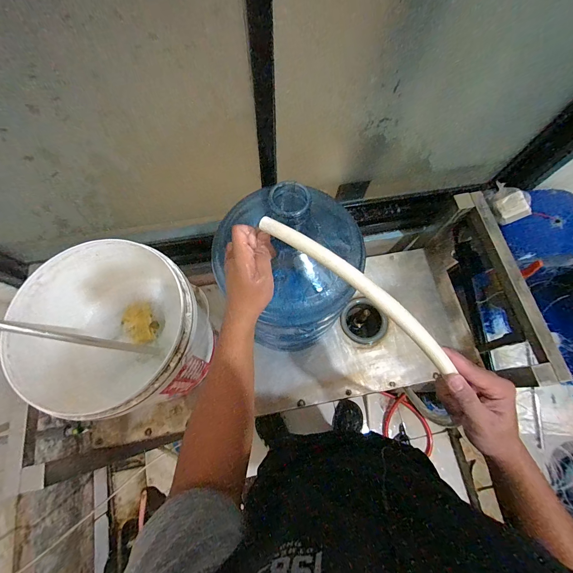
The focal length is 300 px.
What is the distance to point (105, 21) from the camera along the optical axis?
0.333 meters

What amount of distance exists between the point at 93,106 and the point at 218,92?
0.571 feet

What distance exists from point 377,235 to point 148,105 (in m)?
0.700

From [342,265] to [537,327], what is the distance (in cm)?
54.3

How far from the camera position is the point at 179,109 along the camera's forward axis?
17.66 inches

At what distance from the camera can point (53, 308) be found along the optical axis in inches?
23.87

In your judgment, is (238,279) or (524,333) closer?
(238,279)

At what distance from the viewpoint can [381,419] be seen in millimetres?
1372

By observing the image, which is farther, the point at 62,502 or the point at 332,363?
the point at 62,502

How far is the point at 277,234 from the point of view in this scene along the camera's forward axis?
1.173 feet

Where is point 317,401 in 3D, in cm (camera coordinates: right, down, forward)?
(7.6, 28.8, 75.1)

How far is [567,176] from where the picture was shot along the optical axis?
1.107 metres

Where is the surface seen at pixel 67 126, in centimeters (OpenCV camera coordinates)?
(-32.0, -23.4, 44.0)

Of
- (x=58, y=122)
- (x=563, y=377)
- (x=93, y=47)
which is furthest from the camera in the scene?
(x=563, y=377)

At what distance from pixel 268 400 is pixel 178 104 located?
63.6cm

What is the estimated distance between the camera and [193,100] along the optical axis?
434 mm

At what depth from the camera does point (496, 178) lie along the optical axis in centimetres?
80.7

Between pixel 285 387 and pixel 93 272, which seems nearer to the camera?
pixel 93 272

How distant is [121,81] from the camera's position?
1.287 ft

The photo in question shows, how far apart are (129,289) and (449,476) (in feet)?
4.568

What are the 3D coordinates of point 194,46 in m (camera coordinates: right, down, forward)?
(-0.112, -0.292, 0.366)

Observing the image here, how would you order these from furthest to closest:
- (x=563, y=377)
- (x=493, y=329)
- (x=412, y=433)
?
(x=412, y=433) → (x=493, y=329) → (x=563, y=377)

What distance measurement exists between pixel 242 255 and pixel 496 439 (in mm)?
363
